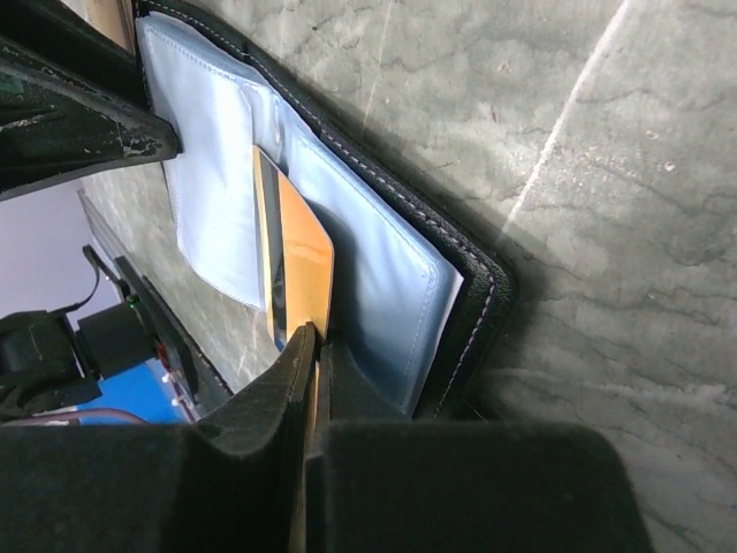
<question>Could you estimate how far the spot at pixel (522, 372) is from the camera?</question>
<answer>Along the camera's viewing axis, the spot at pixel (522, 372) is 10.0 cm out.</answer>
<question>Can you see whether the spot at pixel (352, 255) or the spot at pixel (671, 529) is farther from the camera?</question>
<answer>Out of the spot at pixel (352, 255) and the spot at pixel (671, 529), the one further from the camera is the spot at pixel (352, 255).</answer>
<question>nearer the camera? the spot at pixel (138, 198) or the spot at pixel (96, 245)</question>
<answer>From the camera's viewpoint, the closer of the spot at pixel (138, 198) and the spot at pixel (96, 245) is the spot at pixel (138, 198).</answer>
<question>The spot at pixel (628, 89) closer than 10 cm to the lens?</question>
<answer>Yes</answer>
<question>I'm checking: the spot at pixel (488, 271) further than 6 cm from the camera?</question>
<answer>Yes</answer>
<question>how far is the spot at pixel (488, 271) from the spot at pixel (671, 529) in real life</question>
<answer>distance from the spot at pixel (671, 529) to the spot at pixel (488, 271) is roughly 5.2 cm</answer>
